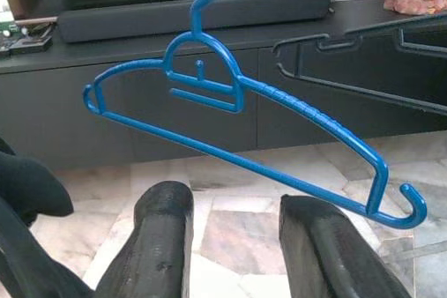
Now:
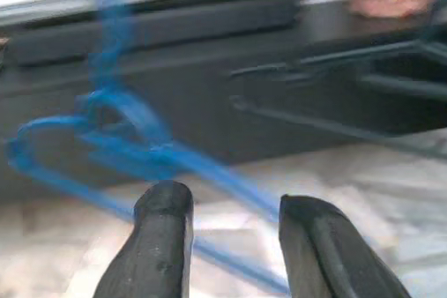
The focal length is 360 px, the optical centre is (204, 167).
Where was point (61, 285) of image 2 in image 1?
[90, 250]
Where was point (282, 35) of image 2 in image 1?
[315, 26]
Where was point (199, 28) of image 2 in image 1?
[236, 16]
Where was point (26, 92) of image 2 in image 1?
[73, 65]
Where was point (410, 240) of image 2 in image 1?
[427, 232]
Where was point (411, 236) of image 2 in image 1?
[428, 229]
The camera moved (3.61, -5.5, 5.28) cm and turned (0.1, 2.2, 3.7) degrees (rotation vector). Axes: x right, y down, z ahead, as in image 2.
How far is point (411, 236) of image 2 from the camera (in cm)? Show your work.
In image 1: (428, 229)
Lens distortion: small
Corrected for the turn = (428, 229) rotated by (-0.1, -2.2, -3.7) degrees = (413, 214)
Disparity in y = 214 − 236 = -22 px
Pixels from centre = 214 − 167 = 47 px
Depth = (focal length × move down − pixels from centre × move ahead) ÷ disparity = (360 × (-5.5) − 47 × 5.28) ÷ (-22) = (-1980 − 248.16) ÷ (-22) = -2228.16 ÷ (-22) = 101.3 cm
